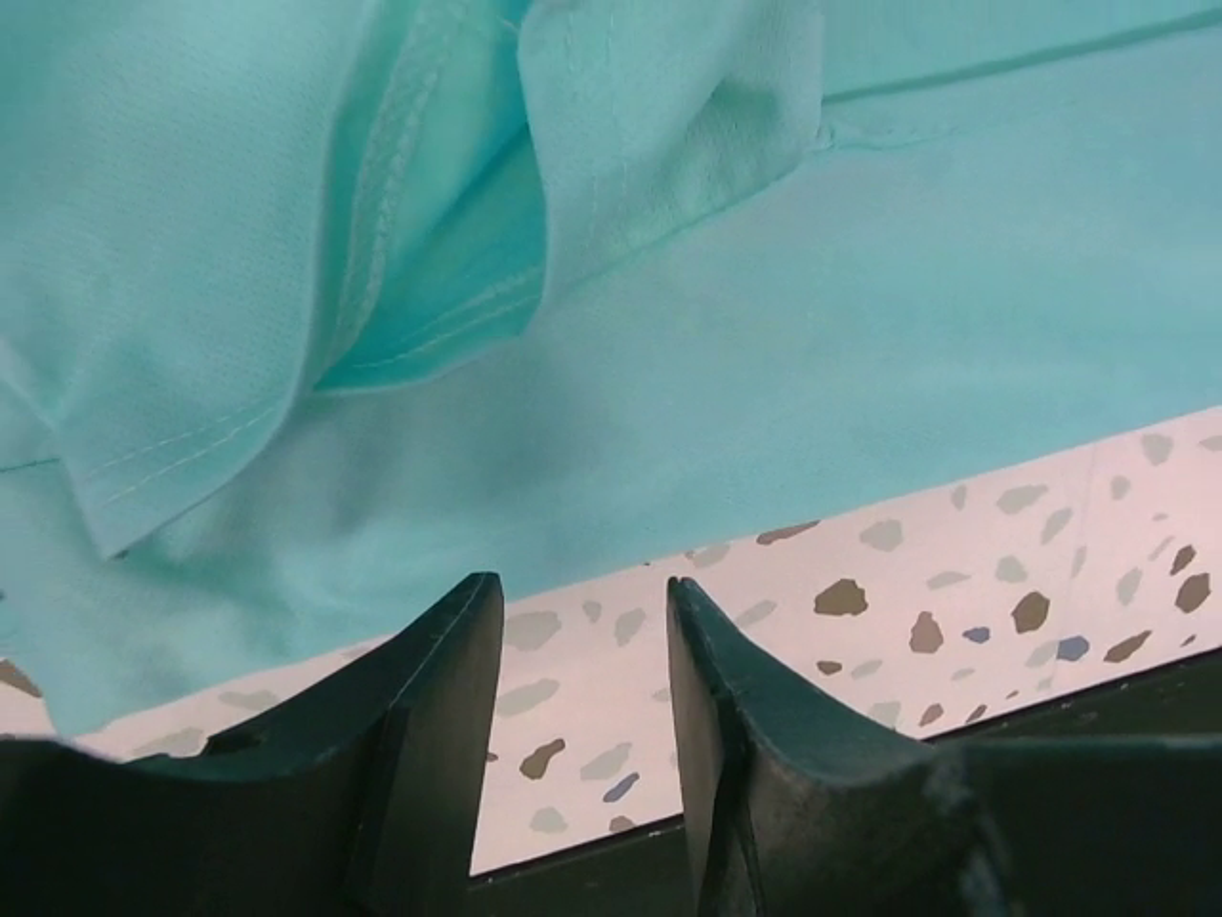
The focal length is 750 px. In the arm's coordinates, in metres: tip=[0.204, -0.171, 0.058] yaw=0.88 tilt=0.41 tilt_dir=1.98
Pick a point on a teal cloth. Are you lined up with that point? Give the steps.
Teal cloth: at (396, 297)
Where the gripper would land: (551, 469)
Offset right in the image ≈ -0.032 m
Offset up in the image ≈ 0.050 m
Image right, in the arm's axes = (cos(yaw), sin(yaw)) = (cos(0.88), sin(0.88)) = (0.637, 0.771)
Image up, in the arm's axes = (-sin(yaw), cos(yaw)) = (-0.771, 0.637)
Move = offset right × image right + offset up × image up = -0.032 × (0.637, 0.771) + 0.050 × (-0.771, 0.637) = (-0.059, 0.007) m
Target = tip + move = (0.204, -0.171) + (-0.059, 0.007) = (0.145, -0.164) m
Length of the move = √((-0.059)² + 0.007²) = 0.059 m
Lined up (within 0.02 m)? 0.059 ≥ 0.02, so no
